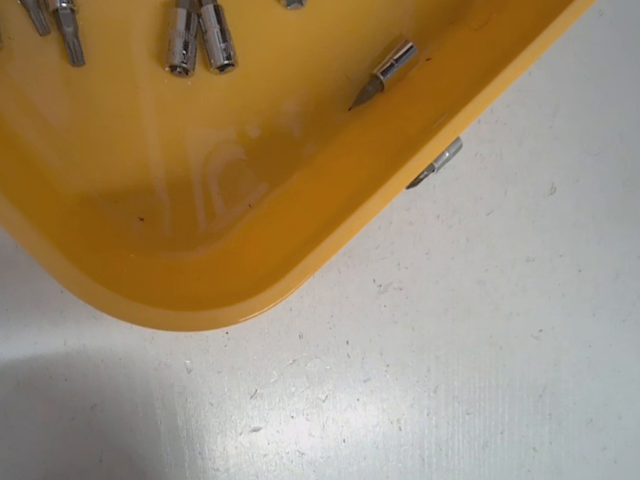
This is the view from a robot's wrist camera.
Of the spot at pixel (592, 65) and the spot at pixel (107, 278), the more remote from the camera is the spot at pixel (592, 65).
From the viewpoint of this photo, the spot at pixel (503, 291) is 26.2 cm away.
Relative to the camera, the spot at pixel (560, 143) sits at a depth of 27.7 cm.
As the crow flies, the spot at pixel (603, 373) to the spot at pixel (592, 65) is 17.0 cm.
